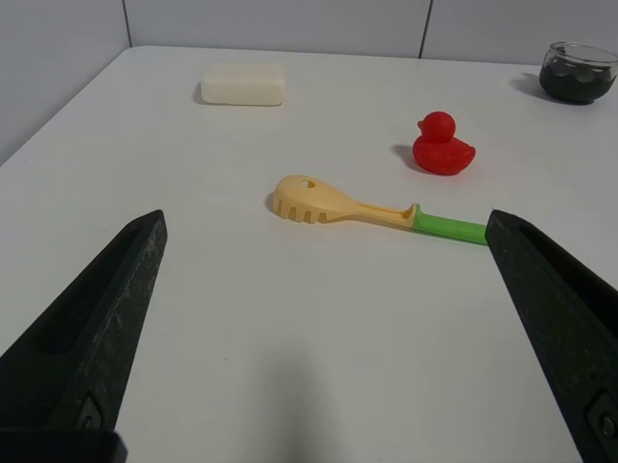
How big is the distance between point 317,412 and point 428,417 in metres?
0.052

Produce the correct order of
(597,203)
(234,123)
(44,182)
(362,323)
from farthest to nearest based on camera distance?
(234,123)
(597,203)
(44,182)
(362,323)

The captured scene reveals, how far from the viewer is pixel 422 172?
38.3 centimetres

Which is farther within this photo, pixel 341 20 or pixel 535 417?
pixel 341 20

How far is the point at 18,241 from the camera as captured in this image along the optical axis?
0.283 metres

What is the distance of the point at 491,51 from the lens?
2.004 feet

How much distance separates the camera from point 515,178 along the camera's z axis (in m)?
0.383

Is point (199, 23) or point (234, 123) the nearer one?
point (234, 123)

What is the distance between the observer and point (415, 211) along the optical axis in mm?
311

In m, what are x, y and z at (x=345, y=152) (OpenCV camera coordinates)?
(0.032, -0.072, 0.399)

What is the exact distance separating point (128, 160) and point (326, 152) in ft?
0.564

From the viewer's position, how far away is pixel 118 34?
562 mm

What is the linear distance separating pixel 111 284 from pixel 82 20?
505mm

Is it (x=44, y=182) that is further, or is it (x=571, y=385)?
(x=44, y=182)

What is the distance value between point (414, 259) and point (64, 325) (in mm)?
244

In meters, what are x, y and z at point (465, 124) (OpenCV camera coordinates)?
(0.161, -0.111, 0.461)

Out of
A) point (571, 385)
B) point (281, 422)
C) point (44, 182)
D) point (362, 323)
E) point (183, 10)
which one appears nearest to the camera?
point (571, 385)

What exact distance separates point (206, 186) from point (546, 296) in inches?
11.27

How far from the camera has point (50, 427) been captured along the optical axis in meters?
0.059

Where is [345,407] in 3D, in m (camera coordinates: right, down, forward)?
(0.017, 0.084, 0.211)

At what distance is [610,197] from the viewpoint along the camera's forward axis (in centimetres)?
36.8

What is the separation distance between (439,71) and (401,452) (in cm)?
50.4

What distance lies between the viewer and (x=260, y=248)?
29.2 cm
